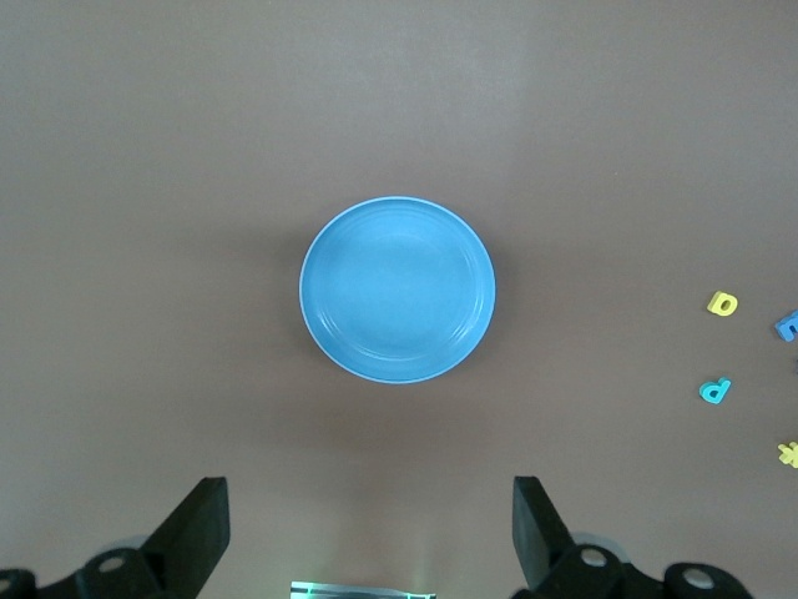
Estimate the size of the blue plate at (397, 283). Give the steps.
True size: about 19.7 cm
Edges: (299, 290), (494, 290)
Size in the image = 494 - 299 = 195 px
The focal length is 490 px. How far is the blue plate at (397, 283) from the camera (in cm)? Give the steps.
Distance = focal length * true size / size in the image = 490 * 19.7 / 195 = 49.5 cm
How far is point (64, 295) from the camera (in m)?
0.510
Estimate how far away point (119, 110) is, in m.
0.454
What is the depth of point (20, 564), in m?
0.621
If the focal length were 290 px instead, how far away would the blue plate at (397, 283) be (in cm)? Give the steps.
Distance = focal length * true size / size in the image = 290 * 19.7 / 195 = 29.3 cm
